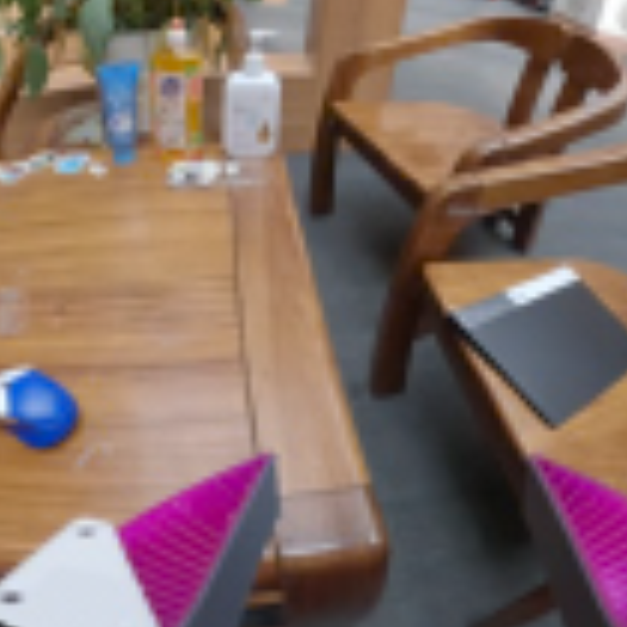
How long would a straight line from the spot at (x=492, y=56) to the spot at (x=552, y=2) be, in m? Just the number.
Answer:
3.151
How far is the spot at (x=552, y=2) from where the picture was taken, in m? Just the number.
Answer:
5.263
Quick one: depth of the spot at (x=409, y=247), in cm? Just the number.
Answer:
90.2
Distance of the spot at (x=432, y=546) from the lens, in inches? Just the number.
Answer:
35.4
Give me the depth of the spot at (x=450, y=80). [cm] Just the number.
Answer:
279.6
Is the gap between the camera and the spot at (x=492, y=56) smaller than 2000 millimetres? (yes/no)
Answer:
No
